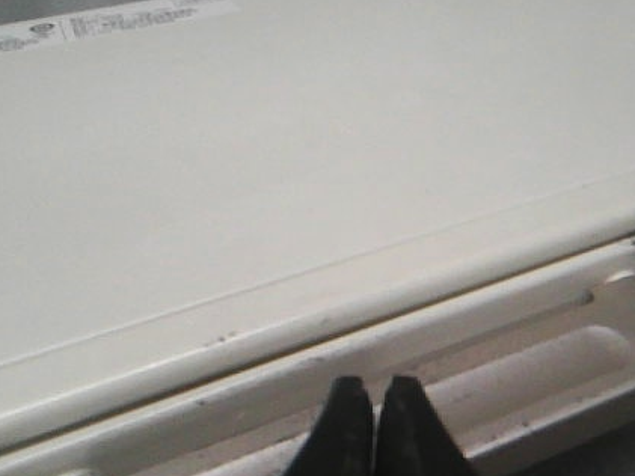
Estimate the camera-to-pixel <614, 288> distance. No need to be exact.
Approx. 158 mm.
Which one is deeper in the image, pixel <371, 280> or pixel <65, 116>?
Pixel <65, 116>.
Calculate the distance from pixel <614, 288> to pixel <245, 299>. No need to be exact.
Approx. 80 mm.
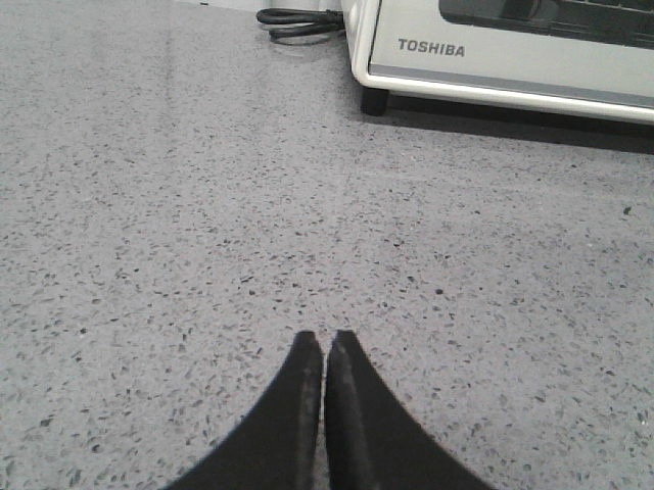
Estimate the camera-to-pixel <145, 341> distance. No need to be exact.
Approx. 170 mm.
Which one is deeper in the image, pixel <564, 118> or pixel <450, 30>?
Pixel <564, 118>.
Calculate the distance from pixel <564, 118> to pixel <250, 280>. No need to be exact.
Approx. 269 mm.
